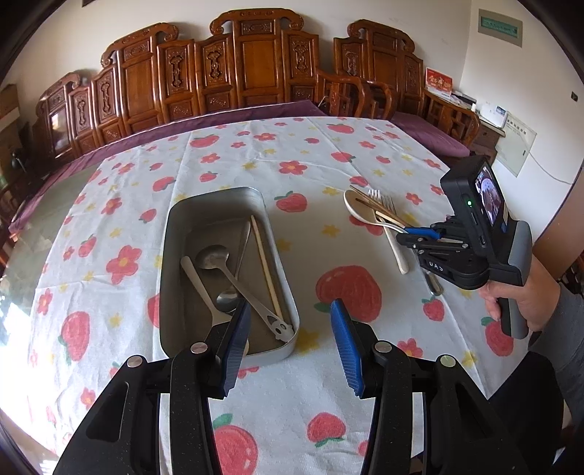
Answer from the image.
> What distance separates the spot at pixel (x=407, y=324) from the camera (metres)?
Close to 0.222 m.
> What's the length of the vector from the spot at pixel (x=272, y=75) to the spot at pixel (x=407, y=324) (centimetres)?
That's roughly 130.4 cm.
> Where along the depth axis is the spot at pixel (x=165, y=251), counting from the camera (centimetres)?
21.4 cm.
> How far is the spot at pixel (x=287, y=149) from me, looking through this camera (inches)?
The depth is 18.3 in.
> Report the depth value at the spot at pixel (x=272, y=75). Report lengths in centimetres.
About 96.8 cm.
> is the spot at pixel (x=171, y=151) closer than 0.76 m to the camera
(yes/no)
Yes.
